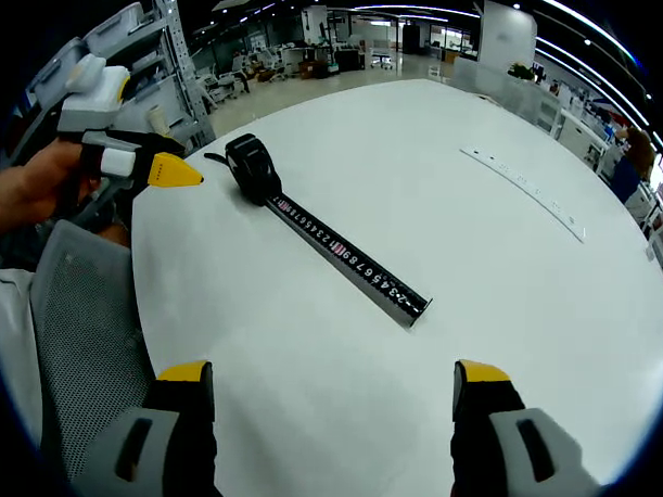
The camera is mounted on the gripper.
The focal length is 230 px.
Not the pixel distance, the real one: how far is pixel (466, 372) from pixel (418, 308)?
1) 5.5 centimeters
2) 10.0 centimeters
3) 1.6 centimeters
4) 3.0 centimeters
2

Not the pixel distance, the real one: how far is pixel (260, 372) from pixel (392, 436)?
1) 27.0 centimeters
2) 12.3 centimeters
2

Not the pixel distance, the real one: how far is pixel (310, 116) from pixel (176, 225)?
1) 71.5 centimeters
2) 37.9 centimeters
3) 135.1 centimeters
2

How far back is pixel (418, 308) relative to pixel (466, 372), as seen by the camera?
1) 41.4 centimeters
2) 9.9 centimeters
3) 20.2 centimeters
2

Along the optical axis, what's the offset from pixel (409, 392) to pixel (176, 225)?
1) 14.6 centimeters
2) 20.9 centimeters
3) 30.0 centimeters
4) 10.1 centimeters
1

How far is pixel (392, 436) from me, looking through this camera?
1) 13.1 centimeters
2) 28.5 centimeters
1

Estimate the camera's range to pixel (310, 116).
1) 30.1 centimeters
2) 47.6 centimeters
2

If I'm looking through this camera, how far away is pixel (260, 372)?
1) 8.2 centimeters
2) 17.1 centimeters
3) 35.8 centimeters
2

